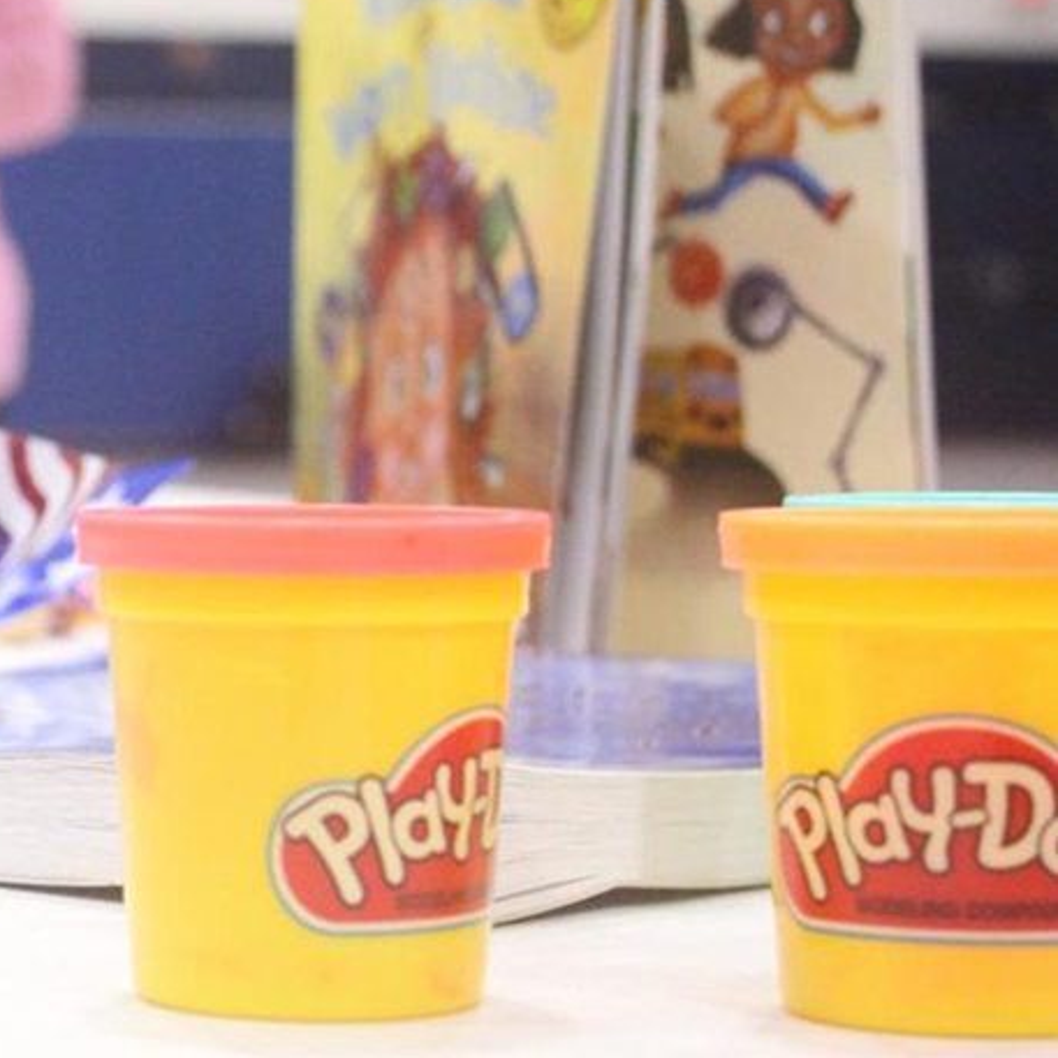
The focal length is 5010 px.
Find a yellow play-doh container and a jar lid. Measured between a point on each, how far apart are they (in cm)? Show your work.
Yellow play-doh container: at (311, 746), depth ≈ 77.8 cm
Jar lid: at (318, 540), depth ≈ 77.2 cm
Offset across the image ≈ 3.2 cm
Depth offset = 77.8 - 77.2 = 0.6 cm
Distance = sqrt(offset across the image^2 + depth offset^2) = sqrt(3.2^2 + 0.6^2) = 3.3 cm
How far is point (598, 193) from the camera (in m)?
1.108
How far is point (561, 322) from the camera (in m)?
1.122
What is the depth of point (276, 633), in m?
0.777
